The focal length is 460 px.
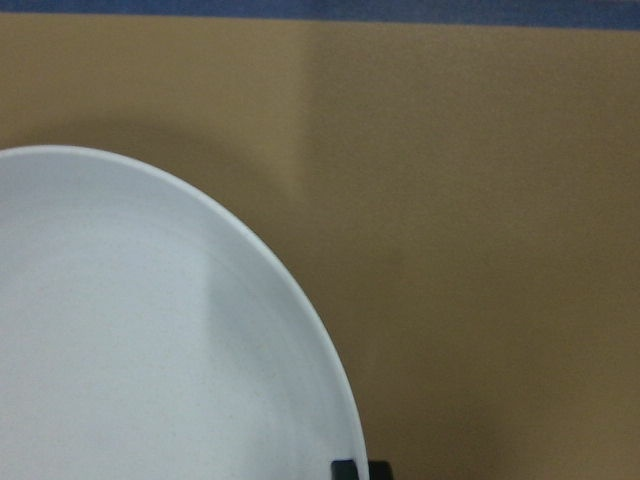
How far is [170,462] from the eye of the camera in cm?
18.3

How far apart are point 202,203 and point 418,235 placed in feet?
0.258

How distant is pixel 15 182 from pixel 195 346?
0.089 m

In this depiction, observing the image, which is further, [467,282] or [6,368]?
[6,368]

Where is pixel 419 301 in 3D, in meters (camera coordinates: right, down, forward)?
(0.037, 0.024, 0.173)

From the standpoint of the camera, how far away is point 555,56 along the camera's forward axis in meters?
0.161

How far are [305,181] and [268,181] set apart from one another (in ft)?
0.048

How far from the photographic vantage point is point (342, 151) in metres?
0.174

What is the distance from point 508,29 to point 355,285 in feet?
0.350

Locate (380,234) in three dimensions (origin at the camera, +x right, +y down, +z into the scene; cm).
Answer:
(2.2, -0.2, 17.4)

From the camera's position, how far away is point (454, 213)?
0.556 ft

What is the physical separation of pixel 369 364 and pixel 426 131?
9.0cm

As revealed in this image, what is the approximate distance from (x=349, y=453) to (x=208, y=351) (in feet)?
0.218

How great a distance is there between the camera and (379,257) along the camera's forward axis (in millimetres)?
174

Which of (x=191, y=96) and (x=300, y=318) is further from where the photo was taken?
(x=191, y=96)

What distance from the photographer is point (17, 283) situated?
186 mm

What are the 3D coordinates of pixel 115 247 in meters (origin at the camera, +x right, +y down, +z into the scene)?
(-0.079, 0.003, 0.177)

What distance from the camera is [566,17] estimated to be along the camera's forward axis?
0.523 ft

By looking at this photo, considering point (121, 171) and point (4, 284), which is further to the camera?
point (4, 284)

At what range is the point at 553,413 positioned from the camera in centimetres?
16.9

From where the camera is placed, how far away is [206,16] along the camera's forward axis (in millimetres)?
178
